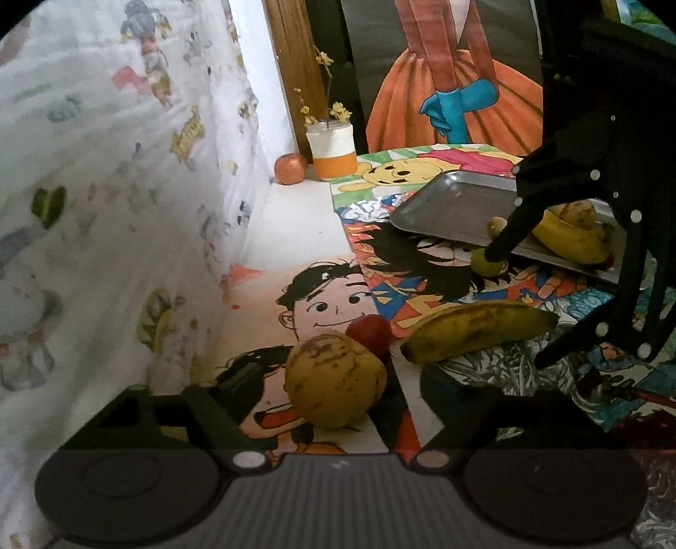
How far off is the metal tray at (456, 207) from whoever took this picture (cm)? Number only.
=> 36.8
Distance of the spotted banana at (478, 330) from the lens (cm)? Number only.
=> 18.0
What's the range from the camera to the round yellow-brown spotted fruit at (335, 382) (cm)? Number only.
=> 14.3
From the camera, how far is the small red fruit at (372, 332) (cm)? Number only.
=> 19.3
Okay, how far behind the patterned white cloth at (106, 190) does the round orange-red fruit at (290, 168) sit (cm)? Number only.
=> 43.9
What's the distance from my viewpoint to the orange dress at (444, 85) (cm)? Number only.
=> 69.3
Depth reading at point (429, 343) (cm)? Number only.
=> 17.6
From where the camera stands, is point (204, 278) or point (276, 246) closer?
=> point (204, 278)
